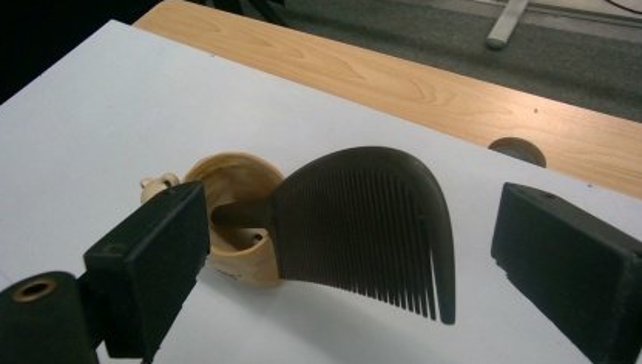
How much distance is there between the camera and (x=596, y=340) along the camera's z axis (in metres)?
0.065

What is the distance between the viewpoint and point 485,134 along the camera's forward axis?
31.7 centimetres

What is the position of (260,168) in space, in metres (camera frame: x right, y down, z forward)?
(-0.041, -0.009, 0.223)

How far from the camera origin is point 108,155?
0.342 metres

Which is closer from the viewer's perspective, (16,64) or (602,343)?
(602,343)

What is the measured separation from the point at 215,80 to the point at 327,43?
0.147 meters

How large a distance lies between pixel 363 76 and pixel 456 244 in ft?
0.721

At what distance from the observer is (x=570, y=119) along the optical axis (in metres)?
0.313

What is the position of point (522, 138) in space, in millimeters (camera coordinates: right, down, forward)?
(186, -41, 310)

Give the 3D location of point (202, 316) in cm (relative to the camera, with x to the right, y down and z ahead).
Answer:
(-8.7, 9.9, 24.5)

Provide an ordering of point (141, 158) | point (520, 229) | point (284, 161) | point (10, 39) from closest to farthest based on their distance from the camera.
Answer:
point (520, 229) → point (284, 161) → point (141, 158) → point (10, 39)

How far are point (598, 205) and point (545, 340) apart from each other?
11.1 centimetres

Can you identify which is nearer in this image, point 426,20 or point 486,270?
point 486,270

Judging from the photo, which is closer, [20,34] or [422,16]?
[20,34]

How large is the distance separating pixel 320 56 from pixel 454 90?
16.3cm

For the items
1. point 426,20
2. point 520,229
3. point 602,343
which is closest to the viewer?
point 602,343

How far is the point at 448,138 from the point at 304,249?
20.4 centimetres

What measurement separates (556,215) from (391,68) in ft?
1.107

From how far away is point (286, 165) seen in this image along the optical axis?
1.005ft

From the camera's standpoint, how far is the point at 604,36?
120.2cm

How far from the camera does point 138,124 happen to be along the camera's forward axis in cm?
36.0

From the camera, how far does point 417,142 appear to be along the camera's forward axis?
0.299 meters

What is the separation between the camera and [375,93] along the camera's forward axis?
36.5 cm
